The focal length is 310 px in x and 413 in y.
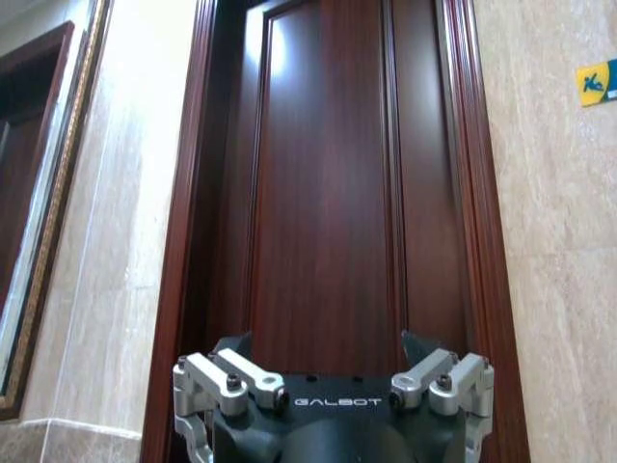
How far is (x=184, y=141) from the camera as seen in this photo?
0.942 meters

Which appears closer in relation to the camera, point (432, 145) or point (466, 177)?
point (466, 177)

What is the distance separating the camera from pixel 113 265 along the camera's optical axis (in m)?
0.982

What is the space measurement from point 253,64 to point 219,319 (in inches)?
26.05

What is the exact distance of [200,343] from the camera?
0.867 m

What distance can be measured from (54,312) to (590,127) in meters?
1.397

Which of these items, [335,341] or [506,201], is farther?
[335,341]

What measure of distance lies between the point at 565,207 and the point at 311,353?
0.566 m

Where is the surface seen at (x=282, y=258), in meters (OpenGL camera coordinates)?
(-0.079, -0.048, -0.869)

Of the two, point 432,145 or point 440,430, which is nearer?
point 440,430

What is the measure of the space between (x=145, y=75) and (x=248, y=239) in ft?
2.094

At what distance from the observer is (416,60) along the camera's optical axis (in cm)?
85.2

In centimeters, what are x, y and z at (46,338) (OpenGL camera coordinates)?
(-79.1, -23.0, -93.1)

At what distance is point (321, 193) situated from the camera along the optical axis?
872 mm

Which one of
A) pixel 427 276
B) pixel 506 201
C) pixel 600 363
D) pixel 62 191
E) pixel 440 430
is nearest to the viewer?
pixel 440 430

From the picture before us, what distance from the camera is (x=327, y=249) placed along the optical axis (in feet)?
2.713

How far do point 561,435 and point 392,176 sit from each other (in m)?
0.506

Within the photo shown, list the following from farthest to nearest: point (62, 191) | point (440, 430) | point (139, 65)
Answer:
point (139, 65) > point (62, 191) > point (440, 430)

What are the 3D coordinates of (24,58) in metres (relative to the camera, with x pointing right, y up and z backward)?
(-1.365, 0.632, -1.490)

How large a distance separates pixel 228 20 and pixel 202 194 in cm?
52.9

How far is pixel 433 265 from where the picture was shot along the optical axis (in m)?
0.714

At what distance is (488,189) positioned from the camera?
59.6 centimetres

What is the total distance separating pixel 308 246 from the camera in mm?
850
